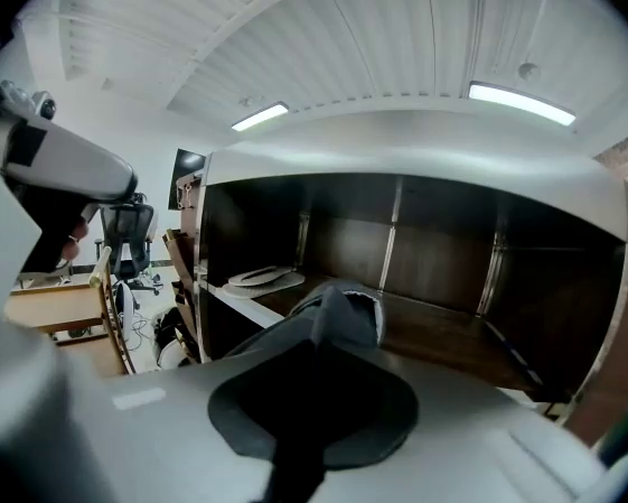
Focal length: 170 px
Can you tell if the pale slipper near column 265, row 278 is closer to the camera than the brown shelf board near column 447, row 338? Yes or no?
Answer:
no
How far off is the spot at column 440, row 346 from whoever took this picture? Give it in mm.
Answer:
236 mm
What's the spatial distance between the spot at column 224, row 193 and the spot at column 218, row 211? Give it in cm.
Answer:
4.7 cm
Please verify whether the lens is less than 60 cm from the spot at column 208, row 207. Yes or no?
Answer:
yes
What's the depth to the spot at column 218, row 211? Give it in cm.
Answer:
37.9 cm
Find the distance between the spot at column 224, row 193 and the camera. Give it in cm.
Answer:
38.1 cm
